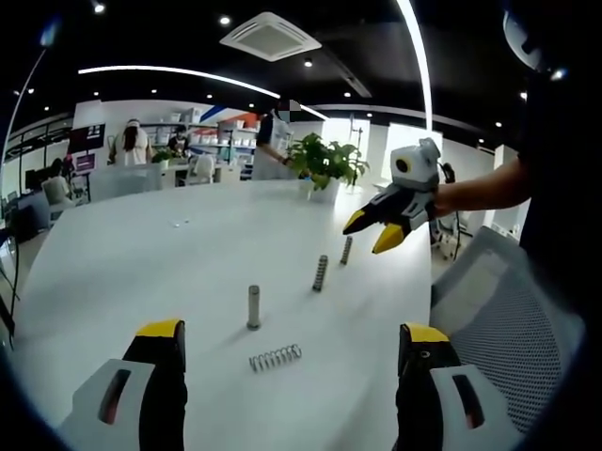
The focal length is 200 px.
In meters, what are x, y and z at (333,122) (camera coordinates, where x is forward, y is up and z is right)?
(4.876, 3.055, 1.005)

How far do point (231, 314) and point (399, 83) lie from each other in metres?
4.669

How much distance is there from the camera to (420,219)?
24.5cm

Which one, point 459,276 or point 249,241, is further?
point 249,241

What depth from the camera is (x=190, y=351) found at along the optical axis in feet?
0.517

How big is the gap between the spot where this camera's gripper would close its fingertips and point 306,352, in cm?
9.9

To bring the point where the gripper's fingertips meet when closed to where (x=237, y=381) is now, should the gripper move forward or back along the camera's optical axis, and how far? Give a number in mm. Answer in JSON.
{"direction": "forward", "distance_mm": 24}

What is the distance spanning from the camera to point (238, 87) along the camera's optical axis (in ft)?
13.147

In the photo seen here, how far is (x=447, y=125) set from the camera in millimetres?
3340

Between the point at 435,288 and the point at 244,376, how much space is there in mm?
392

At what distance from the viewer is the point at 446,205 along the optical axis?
0.260 metres

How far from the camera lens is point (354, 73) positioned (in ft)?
9.730

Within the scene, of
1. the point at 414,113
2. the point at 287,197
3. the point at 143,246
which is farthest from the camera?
the point at 414,113

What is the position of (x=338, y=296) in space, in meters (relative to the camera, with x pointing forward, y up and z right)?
(0.286, -0.097, 0.062)

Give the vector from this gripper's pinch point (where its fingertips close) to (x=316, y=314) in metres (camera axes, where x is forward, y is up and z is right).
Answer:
(0.131, -0.049, 0.022)

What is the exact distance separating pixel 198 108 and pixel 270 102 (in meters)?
2.109

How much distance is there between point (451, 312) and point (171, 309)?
0.445 meters

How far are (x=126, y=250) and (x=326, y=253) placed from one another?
439mm

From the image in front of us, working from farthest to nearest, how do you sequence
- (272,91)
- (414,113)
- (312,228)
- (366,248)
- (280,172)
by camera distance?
(272,91) → (414,113) → (280,172) → (312,228) → (366,248)

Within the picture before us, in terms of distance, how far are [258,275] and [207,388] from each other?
20.3cm

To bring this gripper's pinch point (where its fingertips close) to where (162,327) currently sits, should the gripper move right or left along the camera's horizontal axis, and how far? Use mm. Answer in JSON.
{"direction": "left", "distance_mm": 75}

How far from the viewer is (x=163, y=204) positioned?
630 mm

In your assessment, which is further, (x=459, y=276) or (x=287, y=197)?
(x=287, y=197)

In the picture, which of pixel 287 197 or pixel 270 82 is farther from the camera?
pixel 270 82

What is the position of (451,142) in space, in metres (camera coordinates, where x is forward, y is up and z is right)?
(3.319, 2.148, 3.661)

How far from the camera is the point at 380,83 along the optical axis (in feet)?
10.139

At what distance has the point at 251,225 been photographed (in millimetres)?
524
